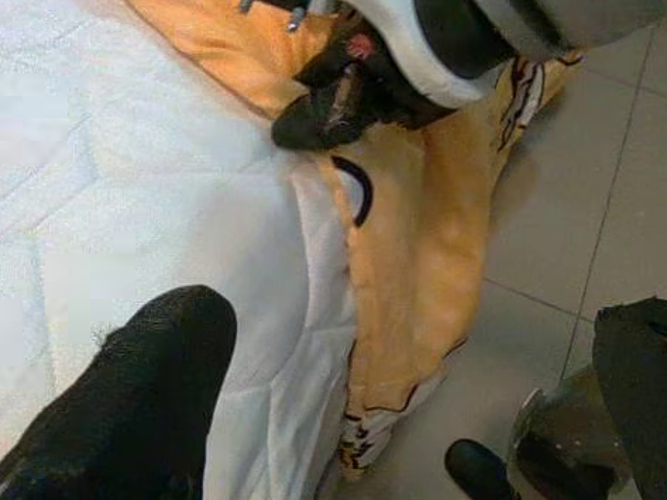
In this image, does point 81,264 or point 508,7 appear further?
point 81,264

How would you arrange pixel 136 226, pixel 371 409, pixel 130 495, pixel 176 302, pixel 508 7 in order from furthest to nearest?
pixel 371 409, pixel 136 226, pixel 508 7, pixel 176 302, pixel 130 495

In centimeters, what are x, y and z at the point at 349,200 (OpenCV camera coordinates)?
(0.8, -2.5, 29.7)

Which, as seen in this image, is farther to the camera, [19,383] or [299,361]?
[299,361]

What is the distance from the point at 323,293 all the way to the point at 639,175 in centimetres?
90.3

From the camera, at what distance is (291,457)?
0.29 m

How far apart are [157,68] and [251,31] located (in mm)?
52

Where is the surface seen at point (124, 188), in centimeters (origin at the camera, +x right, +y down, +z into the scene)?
(-9.6, -2.8, 27.3)

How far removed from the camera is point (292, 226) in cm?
29.5

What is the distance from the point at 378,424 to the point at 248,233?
23.3 cm

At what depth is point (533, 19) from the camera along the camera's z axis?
0.19 m

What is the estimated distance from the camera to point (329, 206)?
0.31 meters

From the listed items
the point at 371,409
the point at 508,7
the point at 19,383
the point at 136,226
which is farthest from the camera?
the point at 371,409

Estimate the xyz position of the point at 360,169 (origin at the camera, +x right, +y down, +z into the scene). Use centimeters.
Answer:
(1.4, -4.0, 29.6)

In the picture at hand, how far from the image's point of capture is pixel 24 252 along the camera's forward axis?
0.828ft

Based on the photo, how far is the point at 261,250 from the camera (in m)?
0.28

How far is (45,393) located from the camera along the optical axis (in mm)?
229

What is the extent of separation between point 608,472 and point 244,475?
319mm

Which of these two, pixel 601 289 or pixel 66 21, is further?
pixel 601 289

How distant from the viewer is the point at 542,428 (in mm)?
462

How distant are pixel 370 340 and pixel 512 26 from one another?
20.5 centimetres

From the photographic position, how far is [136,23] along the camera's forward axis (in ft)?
1.03

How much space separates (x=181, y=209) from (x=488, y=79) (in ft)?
0.49
